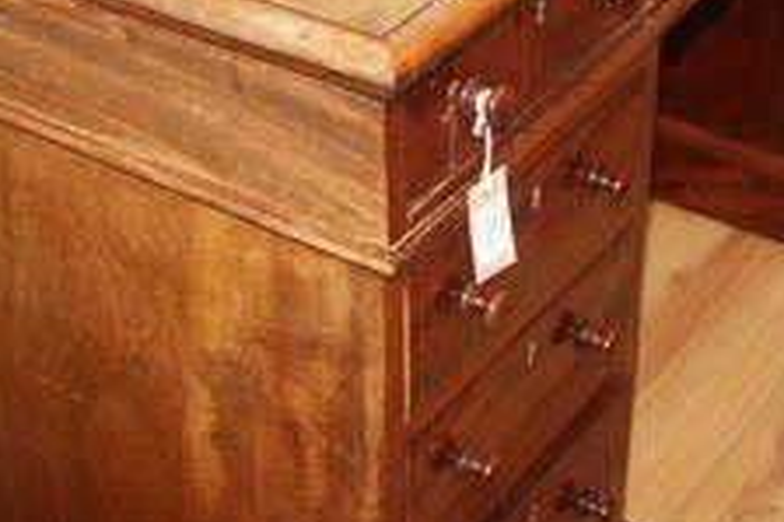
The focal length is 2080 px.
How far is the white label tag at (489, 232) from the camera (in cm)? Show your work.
Edges: (483, 173), (497, 277)
True size ≈ 7.3 cm
Apparent size = √((497 - 483)² + (277 - 173)²) = 105 px
Distance = focal length × true size / apparent size = 2080 × 7.3 / 105 = 144.6 cm
